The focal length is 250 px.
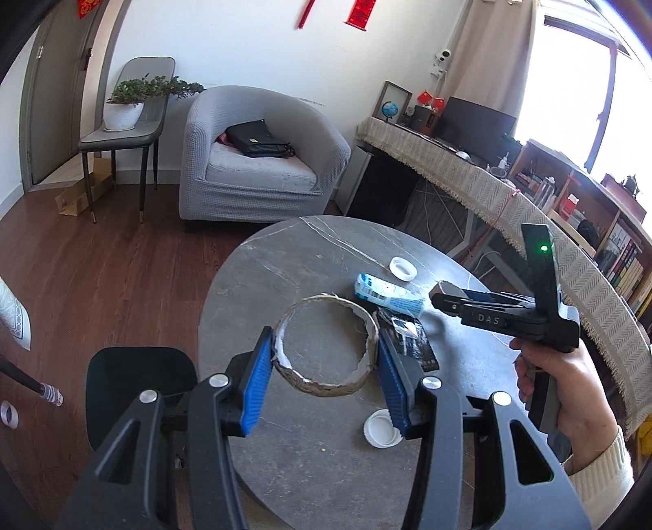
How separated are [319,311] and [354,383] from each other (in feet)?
0.458

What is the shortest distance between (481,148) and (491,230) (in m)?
0.533

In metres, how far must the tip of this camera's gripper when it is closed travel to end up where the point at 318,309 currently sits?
0.108

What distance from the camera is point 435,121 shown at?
1428mm

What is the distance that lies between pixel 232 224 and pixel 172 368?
0.922 metres

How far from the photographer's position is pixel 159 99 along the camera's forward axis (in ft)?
2.772

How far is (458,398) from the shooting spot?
0.064 metres

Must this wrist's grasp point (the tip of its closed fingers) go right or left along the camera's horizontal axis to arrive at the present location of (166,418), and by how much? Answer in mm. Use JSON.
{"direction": "left", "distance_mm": 49}

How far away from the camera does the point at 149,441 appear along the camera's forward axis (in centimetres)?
4.3

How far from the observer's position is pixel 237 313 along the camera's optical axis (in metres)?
0.202

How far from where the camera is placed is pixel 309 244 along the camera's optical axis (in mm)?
318

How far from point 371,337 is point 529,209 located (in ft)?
3.020

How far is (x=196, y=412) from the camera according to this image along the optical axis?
0.057m

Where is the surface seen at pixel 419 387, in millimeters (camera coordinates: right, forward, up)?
(32, 73, -40)

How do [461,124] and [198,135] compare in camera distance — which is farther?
[461,124]

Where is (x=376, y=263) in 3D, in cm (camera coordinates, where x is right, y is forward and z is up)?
(7.2, 33.9, 0.9)

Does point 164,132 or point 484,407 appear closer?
point 484,407

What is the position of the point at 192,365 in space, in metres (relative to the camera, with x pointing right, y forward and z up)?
(-0.224, 0.361, -0.162)

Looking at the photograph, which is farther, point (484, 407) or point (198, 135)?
point (198, 135)

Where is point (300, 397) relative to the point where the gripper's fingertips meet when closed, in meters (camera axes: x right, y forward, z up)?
(-0.017, 0.033, -0.057)

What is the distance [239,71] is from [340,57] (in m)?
0.607

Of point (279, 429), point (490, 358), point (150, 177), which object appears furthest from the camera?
point (150, 177)

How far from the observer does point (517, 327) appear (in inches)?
6.20

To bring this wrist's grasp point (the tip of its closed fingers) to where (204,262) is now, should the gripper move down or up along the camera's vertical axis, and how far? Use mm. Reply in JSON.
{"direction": "up", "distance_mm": 66}

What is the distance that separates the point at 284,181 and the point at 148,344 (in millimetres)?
789

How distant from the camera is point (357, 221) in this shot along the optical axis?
42.5cm

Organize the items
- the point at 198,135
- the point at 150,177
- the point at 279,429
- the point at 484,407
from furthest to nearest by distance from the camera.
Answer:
1. the point at 150,177
2. the point at 198,135
3. the point at 279,429
4. the point at 484,407
